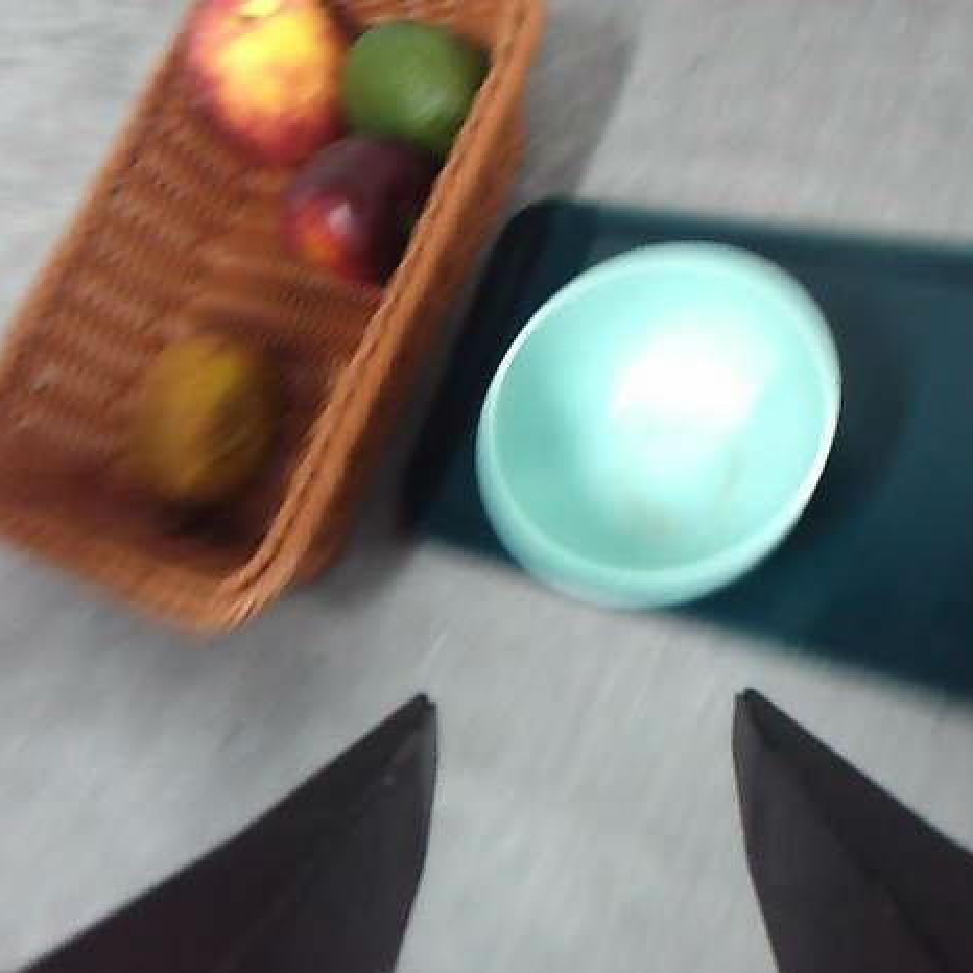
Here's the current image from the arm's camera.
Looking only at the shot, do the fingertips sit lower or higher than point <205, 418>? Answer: lower
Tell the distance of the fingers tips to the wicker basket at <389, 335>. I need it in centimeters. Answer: 26.4
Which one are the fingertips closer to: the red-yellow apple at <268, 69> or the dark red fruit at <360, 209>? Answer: dark red fruit
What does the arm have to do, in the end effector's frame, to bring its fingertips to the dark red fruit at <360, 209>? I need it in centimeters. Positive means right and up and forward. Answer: (-8.9, 4.3, 29.2)
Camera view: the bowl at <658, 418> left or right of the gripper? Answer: right
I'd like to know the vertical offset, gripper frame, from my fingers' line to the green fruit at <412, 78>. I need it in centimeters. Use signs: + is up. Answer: 9.3
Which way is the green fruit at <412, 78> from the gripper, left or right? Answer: left
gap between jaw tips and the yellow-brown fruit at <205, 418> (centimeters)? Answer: 30.3
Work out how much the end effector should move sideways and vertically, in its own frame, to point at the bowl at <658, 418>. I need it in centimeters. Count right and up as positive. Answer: (3.0, -3.1)
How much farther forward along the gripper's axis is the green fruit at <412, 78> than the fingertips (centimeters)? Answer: 32.5
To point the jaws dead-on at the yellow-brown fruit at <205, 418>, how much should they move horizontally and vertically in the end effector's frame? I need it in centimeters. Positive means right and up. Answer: (-15.1, -3.5)
